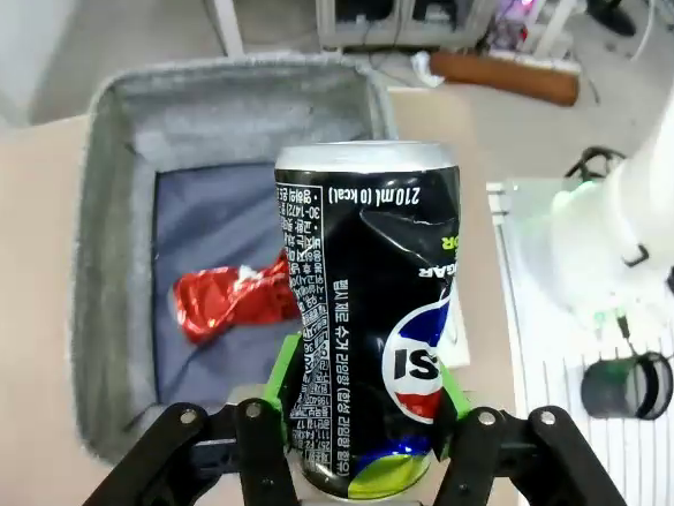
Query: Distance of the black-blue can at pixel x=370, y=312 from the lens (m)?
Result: about 0.103 m
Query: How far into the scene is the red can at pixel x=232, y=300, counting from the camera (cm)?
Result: about 28.4 cm
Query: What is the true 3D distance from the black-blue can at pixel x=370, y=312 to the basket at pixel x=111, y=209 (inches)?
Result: about 11.2 in
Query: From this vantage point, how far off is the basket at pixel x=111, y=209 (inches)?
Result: about 12.1 in
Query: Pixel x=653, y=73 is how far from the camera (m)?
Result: about 1.607 m
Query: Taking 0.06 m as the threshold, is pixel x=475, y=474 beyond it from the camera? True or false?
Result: true
